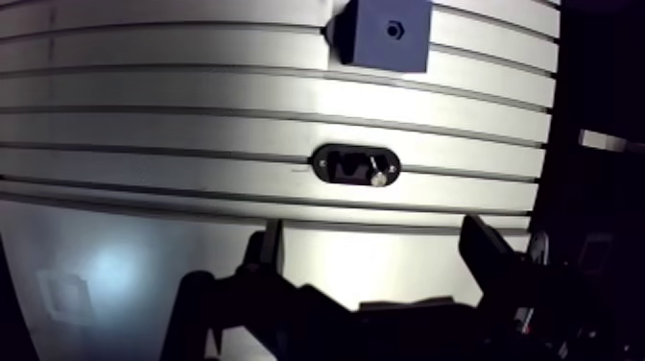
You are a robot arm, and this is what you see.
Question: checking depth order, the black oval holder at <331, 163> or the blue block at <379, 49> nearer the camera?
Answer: The nearer one is the blue block.

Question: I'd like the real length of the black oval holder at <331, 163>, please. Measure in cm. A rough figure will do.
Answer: close to 11 centimeters

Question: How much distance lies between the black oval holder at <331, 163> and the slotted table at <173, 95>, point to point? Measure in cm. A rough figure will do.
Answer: The distance is about 20 centimeters.

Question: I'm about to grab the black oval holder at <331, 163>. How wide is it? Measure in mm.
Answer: Around 46 millimeters, I'd say.

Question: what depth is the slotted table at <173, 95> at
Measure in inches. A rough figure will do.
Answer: Depth: 16 inches.

